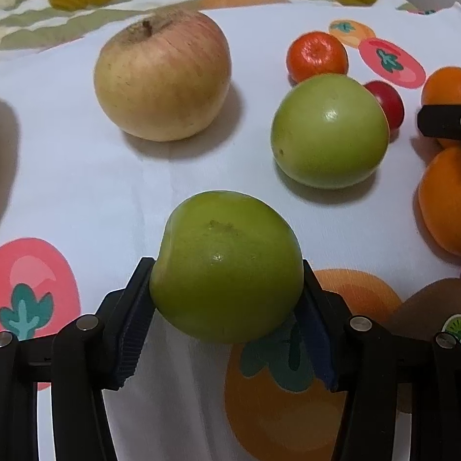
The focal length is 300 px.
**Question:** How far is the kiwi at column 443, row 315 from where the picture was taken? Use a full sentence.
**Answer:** In camera coordinates, the kiwi at column 443, row 315 has a depth of 8 cm.

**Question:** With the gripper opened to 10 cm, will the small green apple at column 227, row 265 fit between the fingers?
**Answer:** Yes.

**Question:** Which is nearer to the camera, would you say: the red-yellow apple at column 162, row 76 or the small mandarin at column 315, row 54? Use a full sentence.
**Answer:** From the camera's viewpoint, the closer of the red-yellow apple at column 162, row 76 and the small mandarin at column 315, row 54 is the red-yellow apple.

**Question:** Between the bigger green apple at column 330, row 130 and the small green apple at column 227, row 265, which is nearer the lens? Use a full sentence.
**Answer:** In the comparison between the small green apple at column 227, row 265 and the bigger green apple at column 330, row 130, the closer to the camera is the small green apple.

